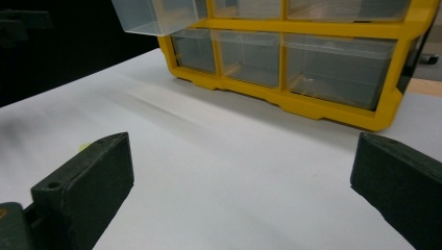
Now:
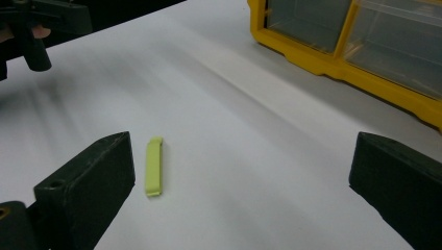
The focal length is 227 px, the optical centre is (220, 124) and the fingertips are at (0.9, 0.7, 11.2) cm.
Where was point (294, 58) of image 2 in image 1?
[198, 82]
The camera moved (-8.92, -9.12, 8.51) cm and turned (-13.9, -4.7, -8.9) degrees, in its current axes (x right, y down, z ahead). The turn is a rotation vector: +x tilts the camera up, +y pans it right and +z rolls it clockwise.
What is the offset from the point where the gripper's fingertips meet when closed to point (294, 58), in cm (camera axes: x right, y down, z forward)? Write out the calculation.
Match in image 1: (198, 82)
Lens distortion: small
With the camera's turn undone = (198, 82) rotated by (13.9, 4.7, 8.9) degrees = (227, 20)
Disparity in x = 227 - 294 = -67 px
Pixels from centre = 227 - 220 = 7 px
Depth = (focal length · move right - pixels from centre · move ahead) / disparity = (227 · (-8.92) - 7 · 8.51) / (-67) = (-2024.84 - 59.57) / (-67) = -2084.41 / (-67) = 31.1 cm
Right of the camera = (x - centre x) · depth / focal length = (294 - 220) · 31.1 / 227 = 10.1 cm
Down from the camera = (y - centre y) · depth / focal length = (58 - 124) · 31.1 / 227 = -9.0 cm
Offset = (right, down, depth) - fingertips = (10.1, -9.0, 31.1) - (0.9, 0.7, 11.2) = (9.2, -9.7, 19.9) cm
Between the fingers? no
